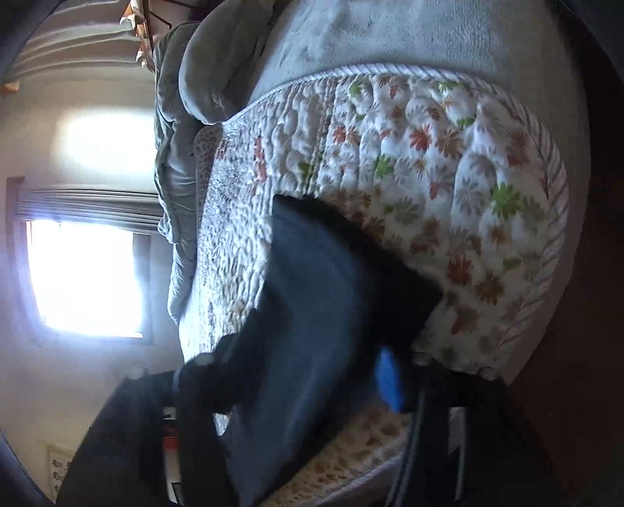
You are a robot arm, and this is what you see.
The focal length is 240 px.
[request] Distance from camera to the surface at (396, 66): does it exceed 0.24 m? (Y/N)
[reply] N.
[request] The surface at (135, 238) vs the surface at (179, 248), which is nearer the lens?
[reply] surface at (179, 248)
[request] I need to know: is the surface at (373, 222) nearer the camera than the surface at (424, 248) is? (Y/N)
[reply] N.
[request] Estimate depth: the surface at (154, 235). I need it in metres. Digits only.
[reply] 1.771
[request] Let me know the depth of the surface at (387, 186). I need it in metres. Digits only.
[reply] 0.116
